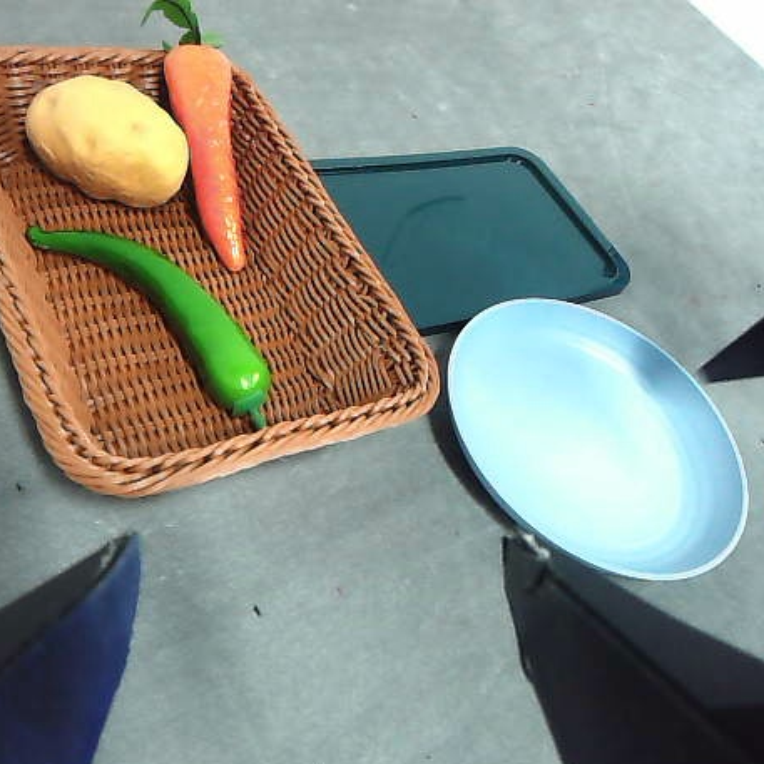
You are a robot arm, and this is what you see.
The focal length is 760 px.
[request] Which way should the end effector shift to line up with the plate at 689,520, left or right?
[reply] right
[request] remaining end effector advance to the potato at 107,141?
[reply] 32.2 centimetres
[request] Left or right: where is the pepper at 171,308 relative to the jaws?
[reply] left
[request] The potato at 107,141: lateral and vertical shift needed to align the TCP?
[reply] 11.8 centimetres left and 6.0 centimetres up
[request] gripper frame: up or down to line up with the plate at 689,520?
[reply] down
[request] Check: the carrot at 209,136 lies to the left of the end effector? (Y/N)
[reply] Y
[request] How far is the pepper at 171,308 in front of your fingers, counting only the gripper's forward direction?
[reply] 27.4 centimetres
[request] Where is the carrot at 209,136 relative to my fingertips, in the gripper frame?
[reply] 6.8 centimetres left, 6.2 centimetres up and 36.0 centimetres forward
